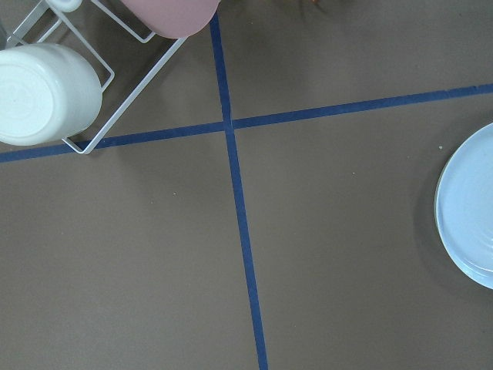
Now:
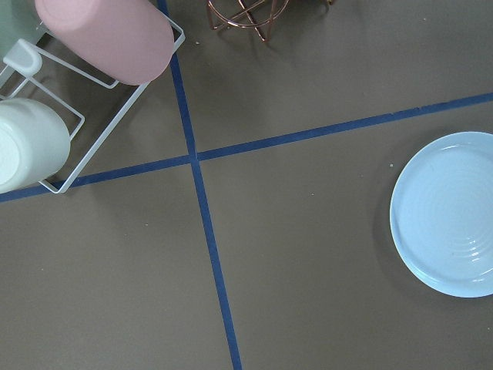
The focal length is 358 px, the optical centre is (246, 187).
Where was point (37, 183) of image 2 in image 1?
[61, 141]
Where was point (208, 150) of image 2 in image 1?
[244, 118]
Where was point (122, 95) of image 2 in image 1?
[155, 51]
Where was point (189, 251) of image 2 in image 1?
[218, 225]
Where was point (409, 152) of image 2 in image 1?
[461, 134]
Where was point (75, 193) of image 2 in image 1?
[100, 154]
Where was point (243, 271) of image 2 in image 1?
[273, 250]
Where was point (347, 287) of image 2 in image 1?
[382, 273]
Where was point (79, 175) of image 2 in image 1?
[106, 136]
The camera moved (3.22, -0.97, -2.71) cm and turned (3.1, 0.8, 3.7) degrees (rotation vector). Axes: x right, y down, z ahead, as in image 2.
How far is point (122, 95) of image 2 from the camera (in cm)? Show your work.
Match in image 1: (155, 51)
Lens distortion: small
With the camera's turn undone = (155, 51) rotated by (-3.1, -0.8, -3.7) degrees = (144, 78)
Disparity in x = 144 - 122 = 22 px
Pixels from centre = 144 - 246 = -102 px
Depth = (focal length * move right - pixels from centre * move ahead) / disparity = (358 * 3.22 - (-102) * (-2.71)) / 22 = (1152.76 - 276.42) / 22 = 876.34 / 22 = 39.8 cm
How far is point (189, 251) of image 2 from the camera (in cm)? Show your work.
Match in image 1: (218, 225)
Lens distortion: small
With the camera's turn undone = (218, 225) rotated by (-3.1, -0.8, -3.7) degrees = (216, 247)
Disparity in x = 216 - 189 = 27 px
Pixels from centre = 216 - 246 = -30 px
Depth = (focal length * move right - pixels from centre * move ahead) / disparity = (358 * 3.22 - (-30) * (-2.71)) / 27 = (1152.76 - 81.3) / 27 = 1071.46 / 27 = 39.7 cm
